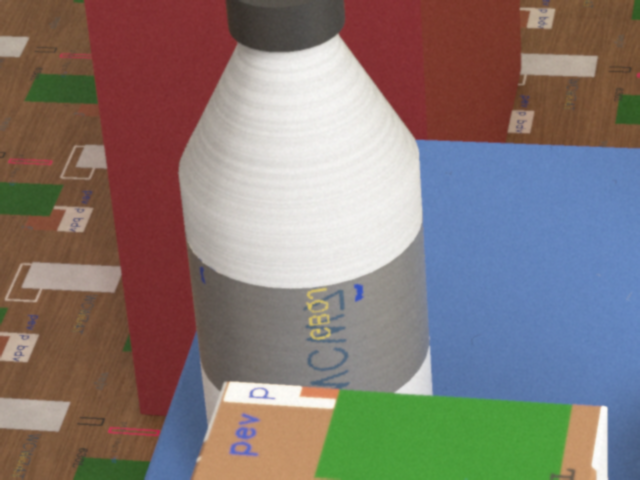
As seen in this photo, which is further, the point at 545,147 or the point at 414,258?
the point at 545,147

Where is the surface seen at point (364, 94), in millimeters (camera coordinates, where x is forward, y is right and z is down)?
(678, 11, -37)

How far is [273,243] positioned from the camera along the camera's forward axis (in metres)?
0.675

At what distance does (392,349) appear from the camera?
2.311 feet

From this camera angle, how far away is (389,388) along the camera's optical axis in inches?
27.97

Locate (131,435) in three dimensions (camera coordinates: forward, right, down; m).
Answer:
(2.078, -0.148, 0.154)

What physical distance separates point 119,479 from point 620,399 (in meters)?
1.258

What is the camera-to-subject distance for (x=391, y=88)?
1.874 meters

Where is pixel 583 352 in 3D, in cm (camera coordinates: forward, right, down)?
(83.0, 8.3, 3.5)

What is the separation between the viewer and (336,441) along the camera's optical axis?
0.479 m

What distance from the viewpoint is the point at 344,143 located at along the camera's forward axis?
0.672 m

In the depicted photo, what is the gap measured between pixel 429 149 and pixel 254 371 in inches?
9.62

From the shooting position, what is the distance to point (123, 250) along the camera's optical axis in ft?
6.565

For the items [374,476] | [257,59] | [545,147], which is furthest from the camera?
[545,147]

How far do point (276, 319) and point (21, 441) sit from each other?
1.417m

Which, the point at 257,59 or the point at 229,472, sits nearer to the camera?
the point at 229,472

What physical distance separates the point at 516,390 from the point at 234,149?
178 mm

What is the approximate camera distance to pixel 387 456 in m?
0.474

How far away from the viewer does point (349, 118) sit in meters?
0.673

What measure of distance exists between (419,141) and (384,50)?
92.7cm

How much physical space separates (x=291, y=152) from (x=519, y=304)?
0.202 m

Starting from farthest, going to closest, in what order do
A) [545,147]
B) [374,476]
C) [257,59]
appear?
[545,147] > [257,59] > [374,476]

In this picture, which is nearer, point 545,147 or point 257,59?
point 257,59
